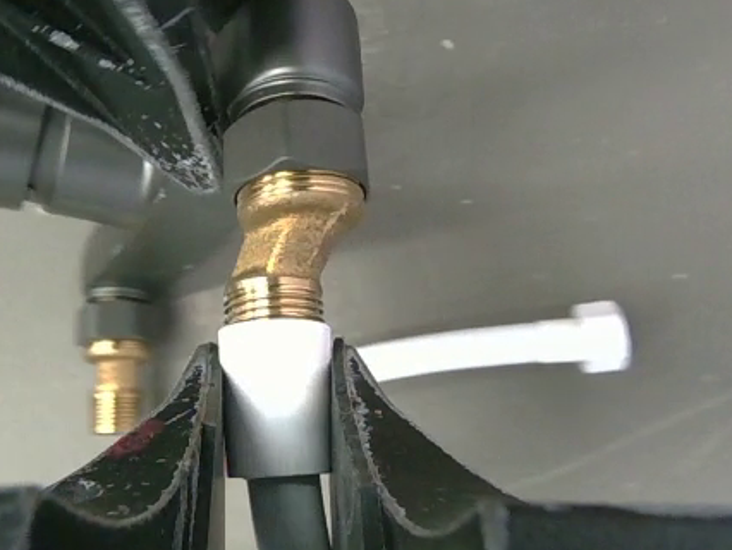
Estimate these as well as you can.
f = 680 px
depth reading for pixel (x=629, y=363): 9.9 in
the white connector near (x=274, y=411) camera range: 4.9 in
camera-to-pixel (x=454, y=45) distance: 10.5 in
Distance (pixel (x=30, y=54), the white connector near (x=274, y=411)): 3.4 in
